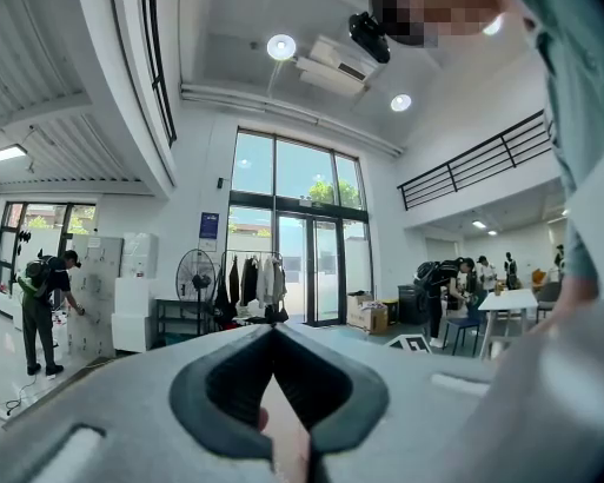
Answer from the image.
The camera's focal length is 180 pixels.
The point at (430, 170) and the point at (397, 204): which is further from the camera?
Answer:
point at (397, 204)
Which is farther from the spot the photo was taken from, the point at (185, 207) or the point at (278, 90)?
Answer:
point at (278, 90)
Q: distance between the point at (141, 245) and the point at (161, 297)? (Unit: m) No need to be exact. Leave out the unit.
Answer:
0.8
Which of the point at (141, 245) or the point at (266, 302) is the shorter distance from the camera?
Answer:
point at (141, 245)
